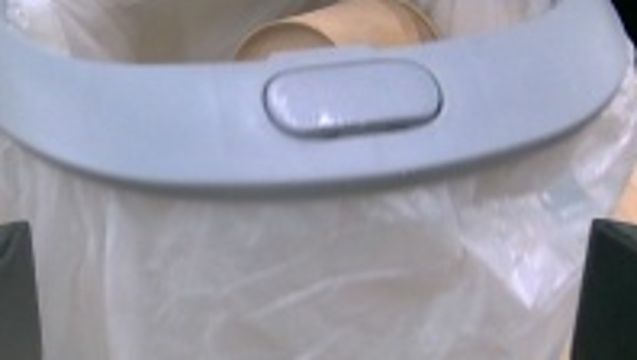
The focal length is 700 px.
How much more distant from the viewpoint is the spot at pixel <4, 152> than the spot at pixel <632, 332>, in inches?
3.3 inches
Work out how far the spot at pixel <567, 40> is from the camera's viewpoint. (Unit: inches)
7.3 inches
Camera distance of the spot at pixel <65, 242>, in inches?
6.4 inches
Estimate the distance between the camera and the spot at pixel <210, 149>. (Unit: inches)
5.9 inches
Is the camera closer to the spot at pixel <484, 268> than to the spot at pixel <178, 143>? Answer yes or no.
no
